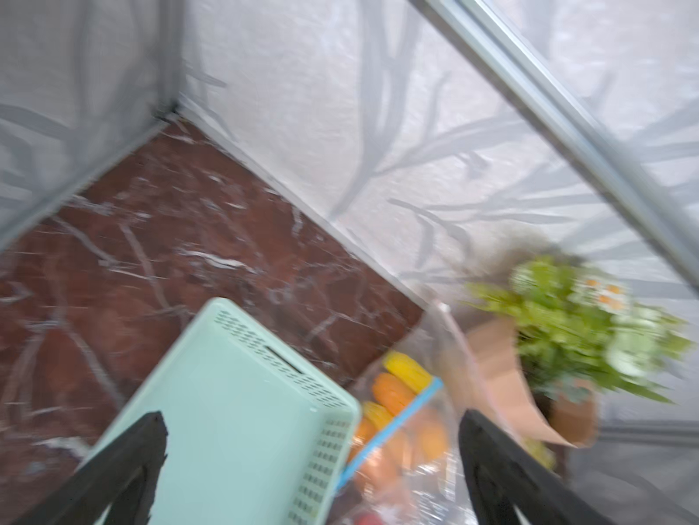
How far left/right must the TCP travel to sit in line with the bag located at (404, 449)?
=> right by 5.8 in
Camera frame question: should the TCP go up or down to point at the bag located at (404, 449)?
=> down
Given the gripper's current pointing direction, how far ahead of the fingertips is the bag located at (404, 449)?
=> approx. 8.7 in
